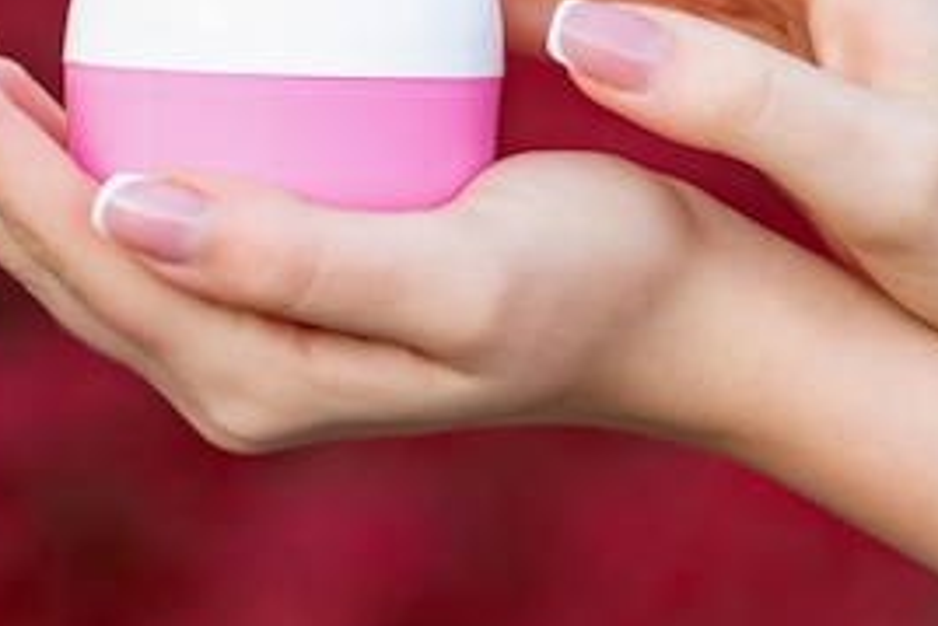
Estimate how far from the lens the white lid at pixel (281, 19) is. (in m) 0.700 m
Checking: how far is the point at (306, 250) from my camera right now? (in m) 0.669 m
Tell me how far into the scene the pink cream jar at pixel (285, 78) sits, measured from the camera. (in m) 0.699 m
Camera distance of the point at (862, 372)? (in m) 0.731 m
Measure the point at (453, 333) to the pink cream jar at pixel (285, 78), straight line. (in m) 0.054 m
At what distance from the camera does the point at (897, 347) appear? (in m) 0.736 m
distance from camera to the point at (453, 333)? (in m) 0.683 m
